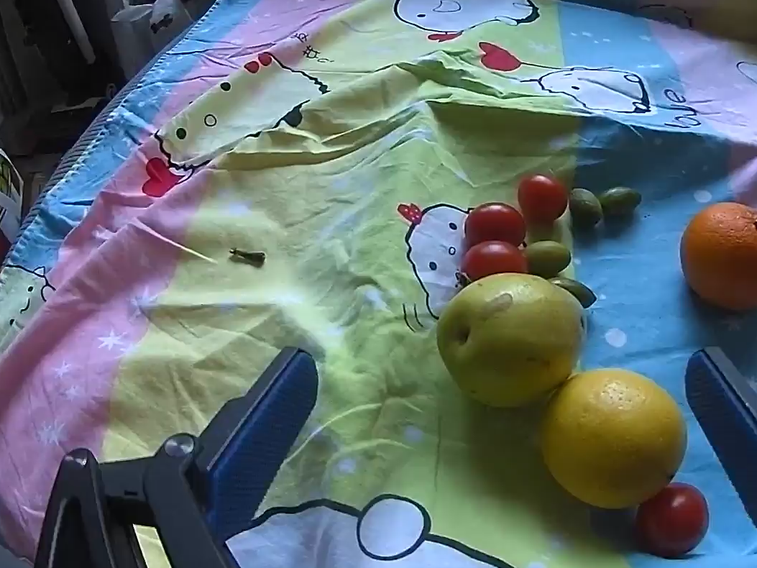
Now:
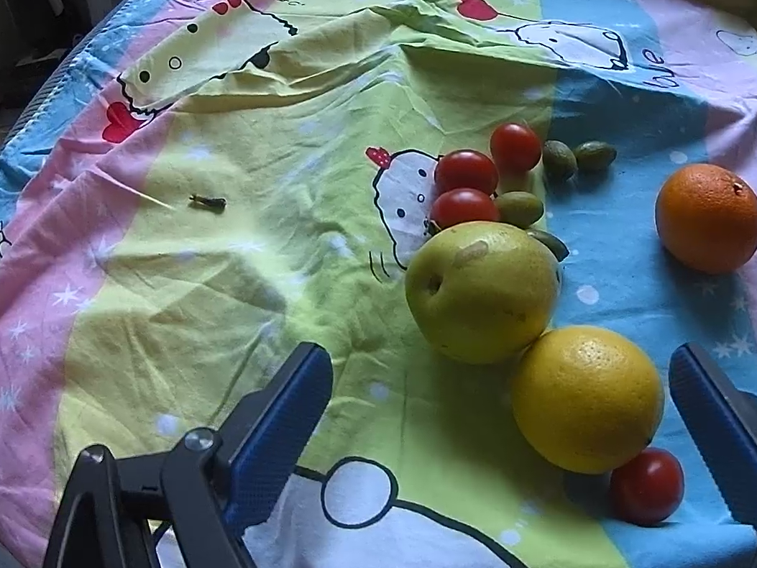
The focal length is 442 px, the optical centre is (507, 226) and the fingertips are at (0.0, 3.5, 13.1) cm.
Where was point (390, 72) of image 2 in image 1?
[418, 129]
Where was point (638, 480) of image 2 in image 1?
[663, 514]
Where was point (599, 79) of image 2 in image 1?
[622, 124]
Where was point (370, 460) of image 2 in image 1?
[404, 497]
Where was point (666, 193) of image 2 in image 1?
[689, 235]
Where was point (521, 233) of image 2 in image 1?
[545, 283]
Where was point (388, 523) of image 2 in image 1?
[420, 555]
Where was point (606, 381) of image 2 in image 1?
[628, 420]
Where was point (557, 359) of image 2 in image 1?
[582, 401]
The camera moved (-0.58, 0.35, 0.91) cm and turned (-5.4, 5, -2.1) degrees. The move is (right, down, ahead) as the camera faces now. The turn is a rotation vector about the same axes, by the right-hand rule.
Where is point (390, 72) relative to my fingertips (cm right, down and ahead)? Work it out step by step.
Match in image 1: (418, 129)
Lens distortion: too large to triangulate
Depth by eye ≈ 23.4 cm
Right of the camera ≈ -6.6 cm
Down from the camera ≈ -8.7 cm
From the fingertips = (right, down, depth) - fingertips = (-6.6, -8.7, 23.4) - (0.0, 3.5, 13.1) = (-6.6, -12.2, 10.3) cm
Between the fingers? no
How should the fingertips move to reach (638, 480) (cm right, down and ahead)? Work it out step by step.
Match in image 1: (663, 514)
Lens distortion: too large to triangulate
Depth by eye ≈ 13.3 cm
Right of the camera ≈ 4.6 cm
Down from the camera ≈ 9.0 cm
From the fingertips = (right, down, depth) - fingertips = (4.6, 9.0, 13.3) - (0.0, 3.5, 13.1) = (4.6, 5.5, 0.2) cm
Between the fingers? no
